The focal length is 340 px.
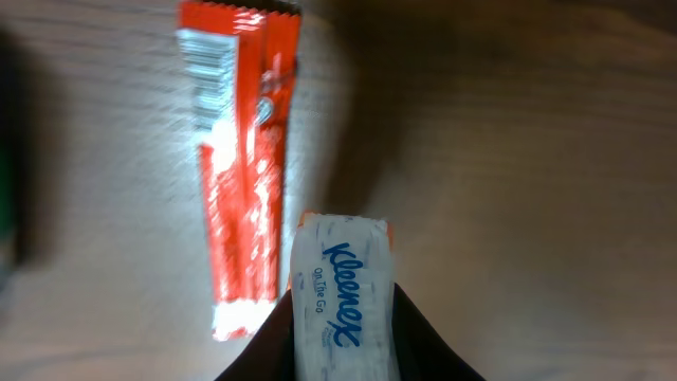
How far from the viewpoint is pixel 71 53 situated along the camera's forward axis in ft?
0.344

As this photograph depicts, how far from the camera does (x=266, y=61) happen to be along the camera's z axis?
0.334 feet

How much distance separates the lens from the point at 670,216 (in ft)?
0.505

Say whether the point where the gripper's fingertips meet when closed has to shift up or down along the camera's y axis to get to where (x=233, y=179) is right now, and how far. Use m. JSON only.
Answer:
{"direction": "up", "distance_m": 0.038}

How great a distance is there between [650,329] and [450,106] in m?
0.205

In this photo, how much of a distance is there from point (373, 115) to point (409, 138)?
0.016 m

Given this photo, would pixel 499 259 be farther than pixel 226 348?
No

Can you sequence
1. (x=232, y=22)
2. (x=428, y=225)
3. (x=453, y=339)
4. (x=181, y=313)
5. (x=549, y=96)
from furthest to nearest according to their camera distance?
(x=453, y=339) → (x=181, y=313) → (x=428, y=225) → (x=549, y=96) → (x=232, y=22)

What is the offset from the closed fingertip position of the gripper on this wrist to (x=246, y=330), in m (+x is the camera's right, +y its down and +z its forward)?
(-0.044, 0.037, 0.078)

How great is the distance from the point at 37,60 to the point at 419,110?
124mm

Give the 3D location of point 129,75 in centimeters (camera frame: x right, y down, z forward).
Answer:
(-6.6, -3.6, 10.9)

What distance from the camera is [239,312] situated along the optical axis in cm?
16.3

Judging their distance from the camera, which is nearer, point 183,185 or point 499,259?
point 183,185

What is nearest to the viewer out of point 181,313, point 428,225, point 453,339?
point 428,225

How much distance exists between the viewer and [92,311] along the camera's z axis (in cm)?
17.3

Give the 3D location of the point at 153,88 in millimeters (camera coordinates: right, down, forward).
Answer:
(-60, -33, 112)

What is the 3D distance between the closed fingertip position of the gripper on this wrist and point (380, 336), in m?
0.026

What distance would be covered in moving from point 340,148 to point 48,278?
150mm

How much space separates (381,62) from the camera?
0.364ft

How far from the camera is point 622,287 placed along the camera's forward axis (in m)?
0.181

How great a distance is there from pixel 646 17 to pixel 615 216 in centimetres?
8.5

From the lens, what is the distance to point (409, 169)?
0.440 feet

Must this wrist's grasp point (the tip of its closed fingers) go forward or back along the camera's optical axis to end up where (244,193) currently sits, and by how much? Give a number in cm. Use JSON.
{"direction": "forward", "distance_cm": 2.8}

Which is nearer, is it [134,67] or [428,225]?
[134,67]

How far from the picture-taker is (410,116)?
122mm

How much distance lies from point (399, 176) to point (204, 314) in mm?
124

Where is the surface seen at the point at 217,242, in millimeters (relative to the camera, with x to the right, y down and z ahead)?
(-47, 21, 136)
